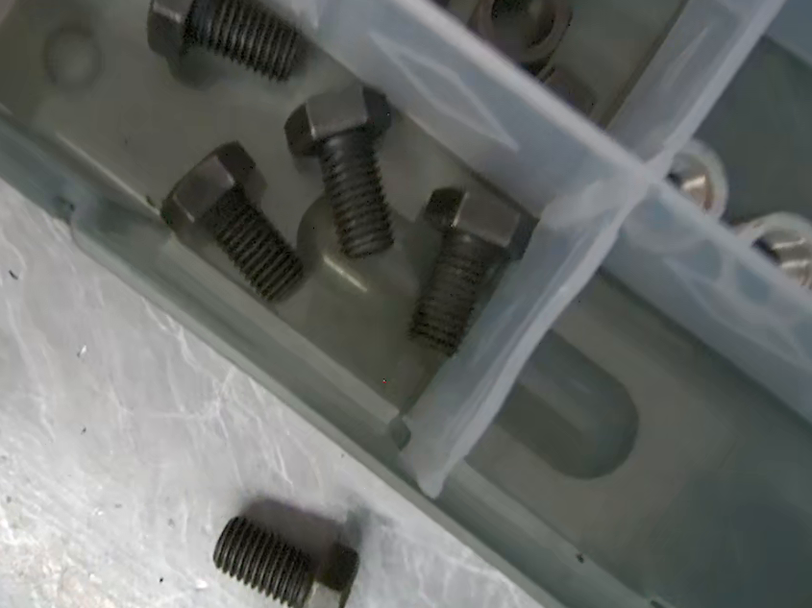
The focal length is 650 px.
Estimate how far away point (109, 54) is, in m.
0.17
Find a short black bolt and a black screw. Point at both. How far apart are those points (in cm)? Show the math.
Short black bolt: at (205, 12), depth ≈ 14.8 cm
Black screw: at (486, 229), depth ≈ 14.1 cm
Offset across the image ≈ 7.8 cm
Depth offset = 14.8 - 14.1 = 0.7 cm
Total distance = √(offset across the image² + depth offset²) = √(7.8² + 0.7²) = 7.8 cm
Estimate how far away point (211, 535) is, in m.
0.17
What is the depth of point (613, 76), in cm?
15.9
